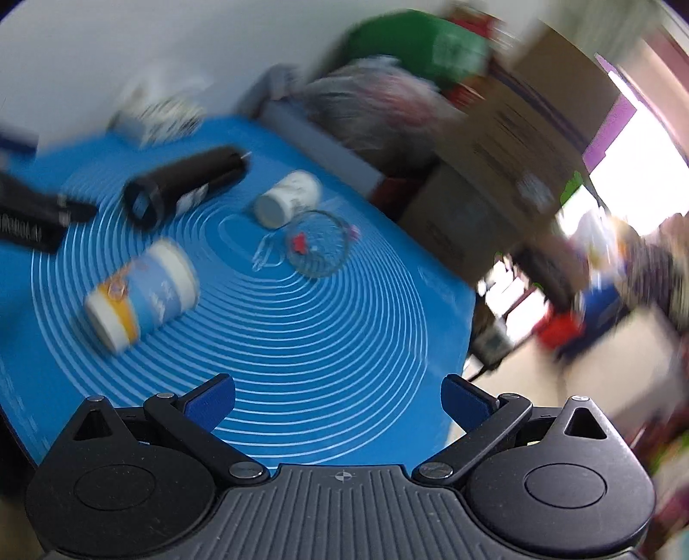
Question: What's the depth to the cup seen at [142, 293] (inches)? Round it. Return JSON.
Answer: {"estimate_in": 8}

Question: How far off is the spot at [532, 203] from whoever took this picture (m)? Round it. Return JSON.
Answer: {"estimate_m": 0.50}

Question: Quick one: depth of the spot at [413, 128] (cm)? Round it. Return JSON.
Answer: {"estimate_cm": 65}

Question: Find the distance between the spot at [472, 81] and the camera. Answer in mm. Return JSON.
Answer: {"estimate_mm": 845}

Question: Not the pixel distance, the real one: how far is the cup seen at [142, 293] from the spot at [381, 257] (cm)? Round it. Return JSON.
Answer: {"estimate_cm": 40}

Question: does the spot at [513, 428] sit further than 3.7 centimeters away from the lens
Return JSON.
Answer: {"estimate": true}

